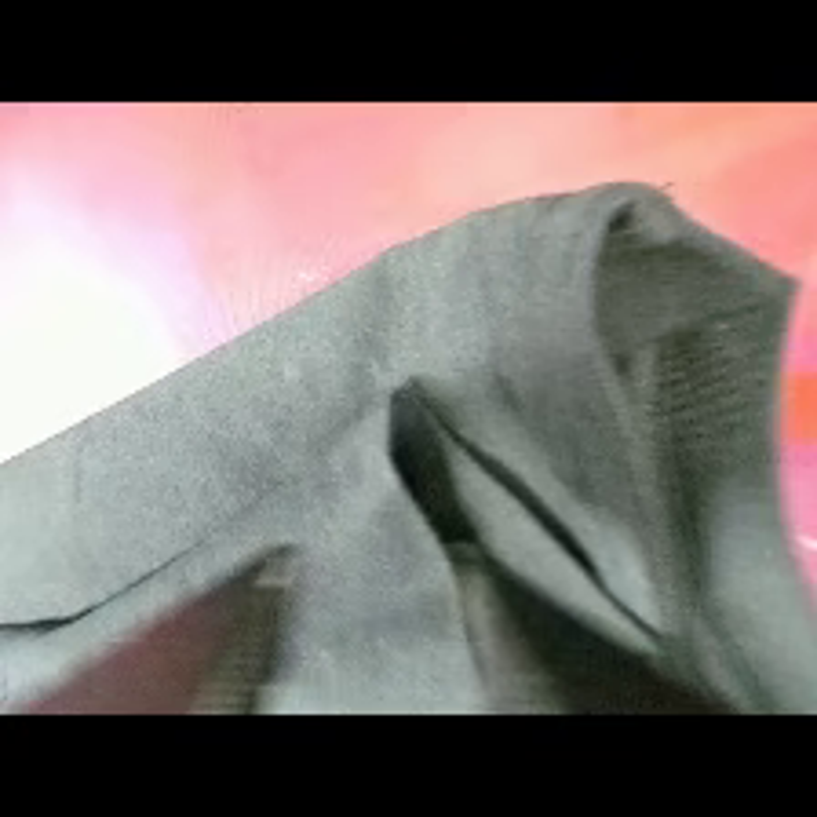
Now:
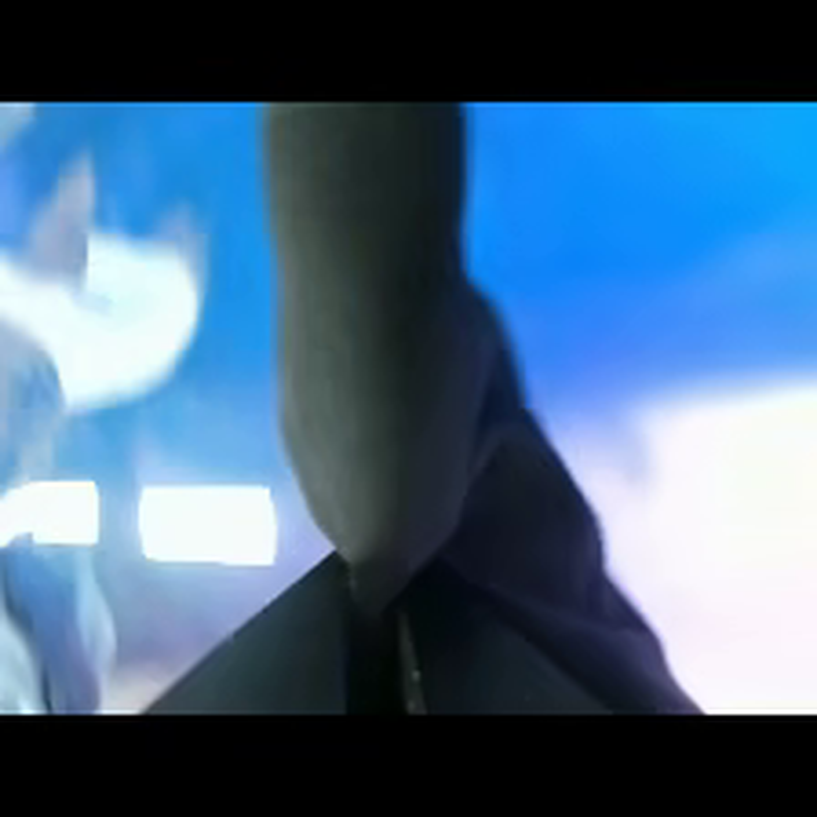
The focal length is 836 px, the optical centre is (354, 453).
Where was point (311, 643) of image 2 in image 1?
on the gripper
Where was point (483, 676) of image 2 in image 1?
on the gripper
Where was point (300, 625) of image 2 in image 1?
on the gripper
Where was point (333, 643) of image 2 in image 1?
on the gripper
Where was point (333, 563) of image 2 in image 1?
on the gripper
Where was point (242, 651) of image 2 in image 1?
on the gripper
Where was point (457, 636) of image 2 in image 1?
on the gripper
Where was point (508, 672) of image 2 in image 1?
on the gripper
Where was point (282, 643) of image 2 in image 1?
on the gripper
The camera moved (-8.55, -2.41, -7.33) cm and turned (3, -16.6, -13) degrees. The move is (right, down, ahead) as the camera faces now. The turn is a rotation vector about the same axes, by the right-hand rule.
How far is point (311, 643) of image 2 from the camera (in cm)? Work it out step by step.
In image 1: it moves with the camera, so can't triangulate
Depth ≈ 11.7 cm
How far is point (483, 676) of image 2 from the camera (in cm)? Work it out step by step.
In image 1: it moves with the camera, so can't triangulate
Depth ≈ 10.8 cm
